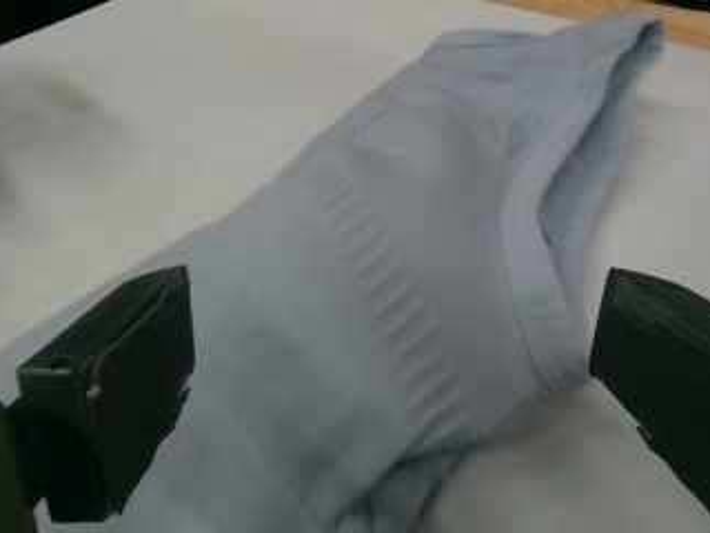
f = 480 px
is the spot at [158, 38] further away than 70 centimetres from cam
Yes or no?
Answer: No
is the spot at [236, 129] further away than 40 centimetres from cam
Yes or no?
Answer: No
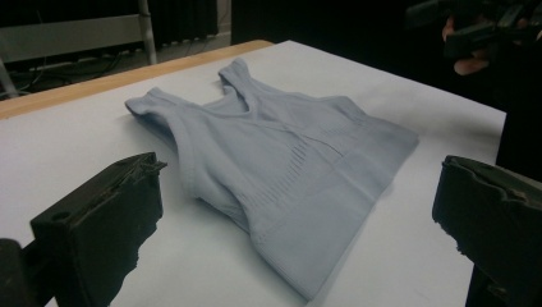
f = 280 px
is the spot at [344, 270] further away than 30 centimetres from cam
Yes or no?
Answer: No
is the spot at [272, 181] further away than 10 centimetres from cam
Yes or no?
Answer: Yes
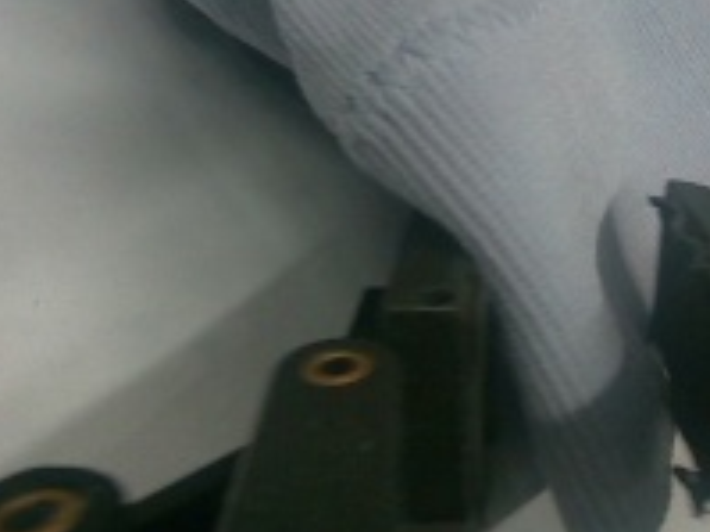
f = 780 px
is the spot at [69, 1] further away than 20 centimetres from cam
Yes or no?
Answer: No
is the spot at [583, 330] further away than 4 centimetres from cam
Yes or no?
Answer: Yes
